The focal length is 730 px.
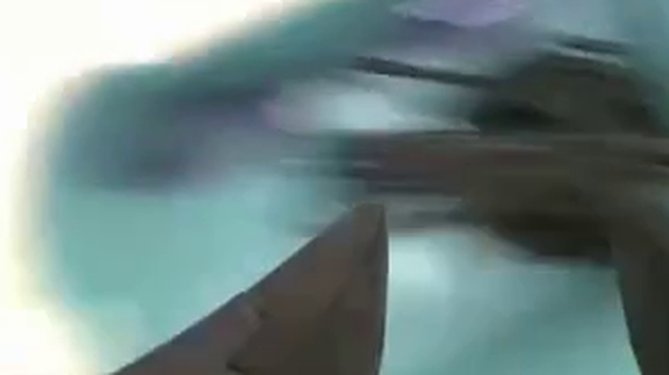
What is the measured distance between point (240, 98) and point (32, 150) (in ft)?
0.197

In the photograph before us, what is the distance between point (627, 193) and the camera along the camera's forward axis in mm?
216

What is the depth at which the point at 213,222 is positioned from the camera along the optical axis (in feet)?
0.759

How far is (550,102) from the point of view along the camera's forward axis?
218 millimetres

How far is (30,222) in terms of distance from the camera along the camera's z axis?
0.224 m

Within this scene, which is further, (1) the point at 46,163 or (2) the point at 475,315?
(2) the point at 475,315

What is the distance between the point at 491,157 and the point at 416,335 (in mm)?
65

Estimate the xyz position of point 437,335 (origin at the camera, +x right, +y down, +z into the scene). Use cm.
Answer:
(3.5, 4.8, 24.4)

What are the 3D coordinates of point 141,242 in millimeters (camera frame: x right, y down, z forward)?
(-57, 16, 230)

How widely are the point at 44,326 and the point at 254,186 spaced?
0.072m

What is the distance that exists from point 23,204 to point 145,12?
65mm

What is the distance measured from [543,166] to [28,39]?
155 millimetres

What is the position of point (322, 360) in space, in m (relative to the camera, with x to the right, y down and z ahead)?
(-0.001, 0.016, 0.070)

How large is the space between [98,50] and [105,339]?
8.6 centimetres

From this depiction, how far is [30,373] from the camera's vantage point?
231 millimetres

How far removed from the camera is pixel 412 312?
0.242 meters

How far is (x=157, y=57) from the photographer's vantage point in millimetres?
224

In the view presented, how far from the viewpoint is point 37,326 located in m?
0.229

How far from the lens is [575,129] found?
0.711 feet
